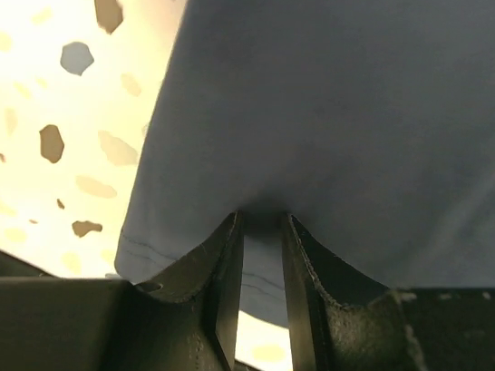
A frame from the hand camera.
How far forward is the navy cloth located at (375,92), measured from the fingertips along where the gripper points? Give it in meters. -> Approximately 0.02 meters.
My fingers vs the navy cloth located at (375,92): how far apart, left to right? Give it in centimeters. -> Right: 4 centimeters.
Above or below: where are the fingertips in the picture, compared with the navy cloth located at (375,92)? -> Below.
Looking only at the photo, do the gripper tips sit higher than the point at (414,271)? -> Yes.
